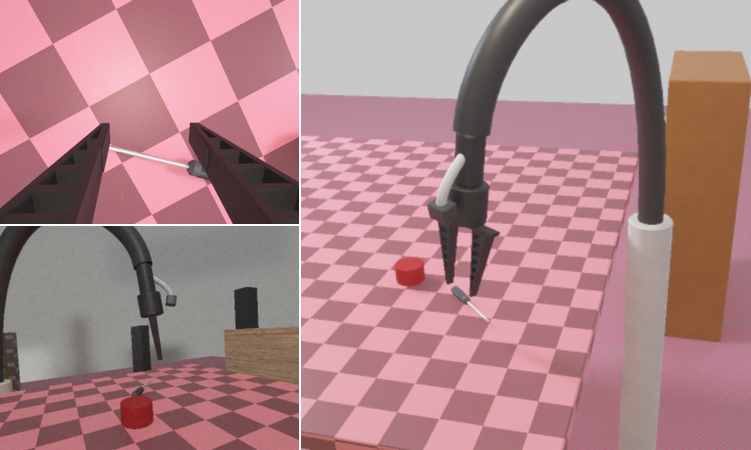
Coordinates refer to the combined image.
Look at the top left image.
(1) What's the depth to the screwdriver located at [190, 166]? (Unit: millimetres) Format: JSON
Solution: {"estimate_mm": 211}
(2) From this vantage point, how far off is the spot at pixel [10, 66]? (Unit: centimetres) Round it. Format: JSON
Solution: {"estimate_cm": 19}
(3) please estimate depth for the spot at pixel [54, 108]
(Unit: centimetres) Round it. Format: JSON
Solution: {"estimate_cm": 20}
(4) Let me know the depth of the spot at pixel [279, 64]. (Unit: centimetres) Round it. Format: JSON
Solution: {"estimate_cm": 22}
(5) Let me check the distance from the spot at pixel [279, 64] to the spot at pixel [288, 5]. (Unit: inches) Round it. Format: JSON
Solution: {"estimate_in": 2}
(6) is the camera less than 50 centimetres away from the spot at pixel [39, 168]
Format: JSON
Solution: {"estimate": true}
